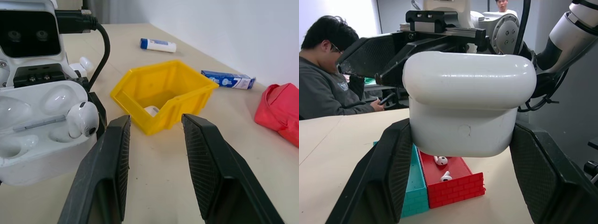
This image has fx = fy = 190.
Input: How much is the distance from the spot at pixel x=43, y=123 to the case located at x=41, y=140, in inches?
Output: 0.4
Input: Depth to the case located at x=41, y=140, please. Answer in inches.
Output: 3.7
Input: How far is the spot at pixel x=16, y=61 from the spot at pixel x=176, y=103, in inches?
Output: 8.7
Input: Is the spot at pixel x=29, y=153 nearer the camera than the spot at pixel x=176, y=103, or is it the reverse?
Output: spot at pixel x=29, y=153
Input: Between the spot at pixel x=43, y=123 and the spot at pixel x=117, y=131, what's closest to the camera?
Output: spot at pixel x=117, y=131
